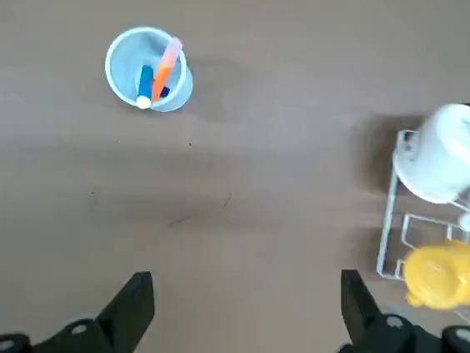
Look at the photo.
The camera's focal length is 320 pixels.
Q: Where is the yellow cup at (x=447, y=276) left-right relative to the gripper fingers, and how far?
A: right 20.0 centimetres
Q: Which side would I find the blue cup at (x=139, y=47) on relative to my fingers, left or right?
A: left
Q: Project the fingertip-to-yellow cup at (x=447, y=276) vector onto the approach axis: how long is it?
A: 17.9 centimetres
Q: Along the gripper's axis, how far is the blue cup at (x=139, y=47) ahead of the jaws?
A: 26.0 centimetres
